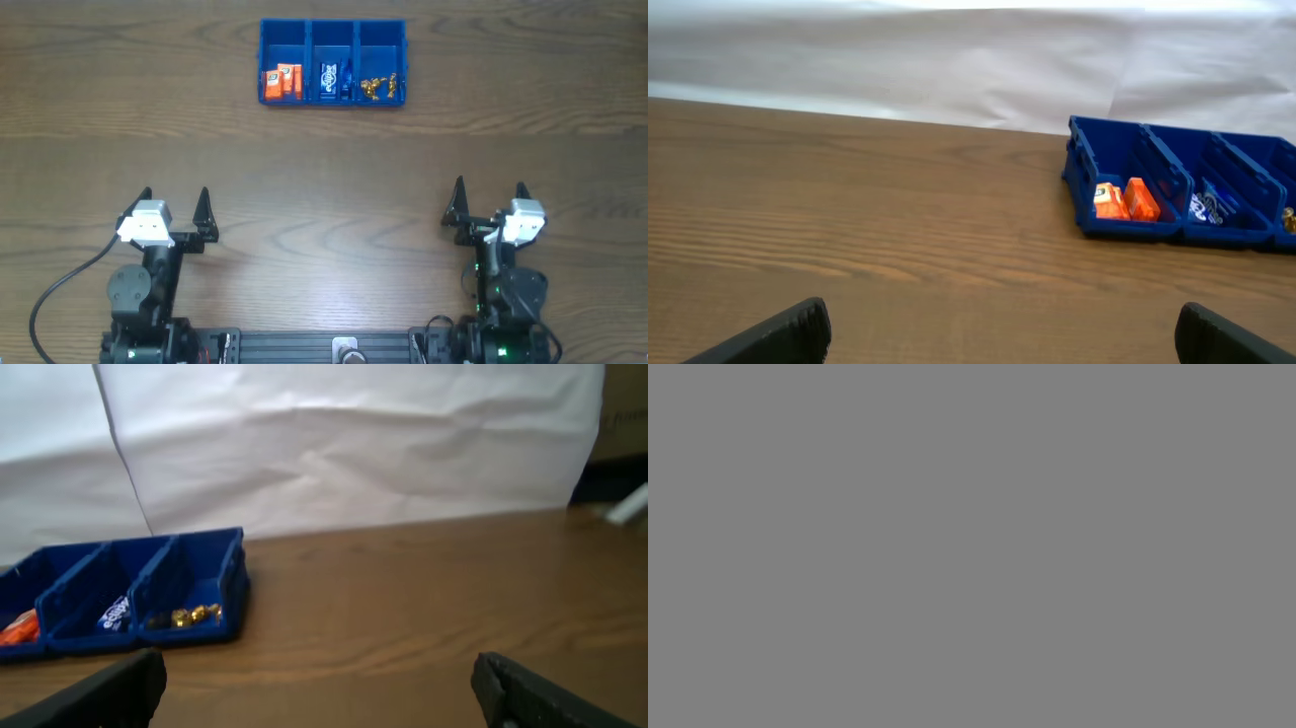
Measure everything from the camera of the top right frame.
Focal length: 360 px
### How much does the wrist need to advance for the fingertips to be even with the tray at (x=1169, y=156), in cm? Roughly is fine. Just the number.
31

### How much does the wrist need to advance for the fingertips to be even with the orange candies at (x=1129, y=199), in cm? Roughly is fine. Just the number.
30

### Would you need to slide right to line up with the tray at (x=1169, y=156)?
Yes

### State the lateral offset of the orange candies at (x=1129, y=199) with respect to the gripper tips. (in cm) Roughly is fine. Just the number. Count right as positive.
14

